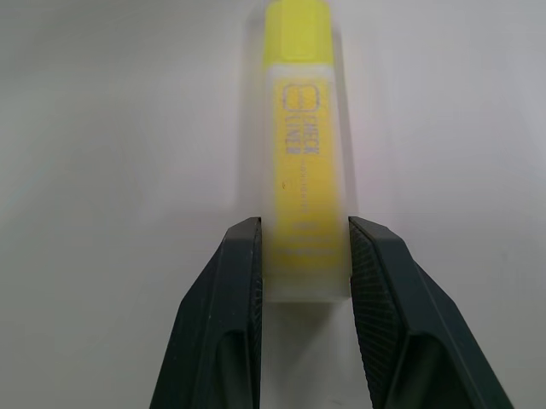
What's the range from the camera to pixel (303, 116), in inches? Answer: approx. 3.7 inches
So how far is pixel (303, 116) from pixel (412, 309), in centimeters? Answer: approx. 5.8 centimeters
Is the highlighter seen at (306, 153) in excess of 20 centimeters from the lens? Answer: no
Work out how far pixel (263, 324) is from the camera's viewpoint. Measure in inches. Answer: approx. 3.8 inches
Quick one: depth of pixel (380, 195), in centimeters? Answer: approx. 11.3 centimeters
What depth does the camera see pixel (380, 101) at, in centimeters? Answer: approx. 12.6 centimeters
